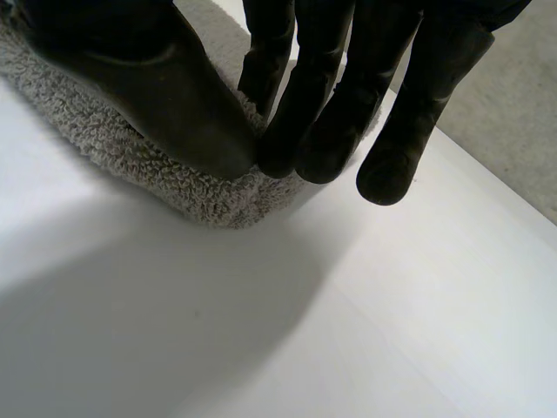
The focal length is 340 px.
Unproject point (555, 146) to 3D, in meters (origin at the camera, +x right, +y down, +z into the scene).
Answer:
(0.439, -0.093, 0.531)

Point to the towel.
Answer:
(118,150)

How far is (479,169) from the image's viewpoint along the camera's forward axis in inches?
22.12

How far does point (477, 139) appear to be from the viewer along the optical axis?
58.5 centimetres

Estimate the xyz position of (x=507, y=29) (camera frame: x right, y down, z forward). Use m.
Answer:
(0.356, -0.271, 0.520)

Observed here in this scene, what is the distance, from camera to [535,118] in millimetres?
535

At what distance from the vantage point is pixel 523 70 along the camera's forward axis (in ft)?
1.721

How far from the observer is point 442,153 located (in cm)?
51.6

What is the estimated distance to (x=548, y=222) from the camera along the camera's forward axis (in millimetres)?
554

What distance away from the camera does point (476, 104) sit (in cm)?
57.1

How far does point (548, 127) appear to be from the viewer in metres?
0.529

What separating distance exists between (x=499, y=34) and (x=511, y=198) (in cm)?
25.7

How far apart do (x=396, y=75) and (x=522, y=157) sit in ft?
0.827
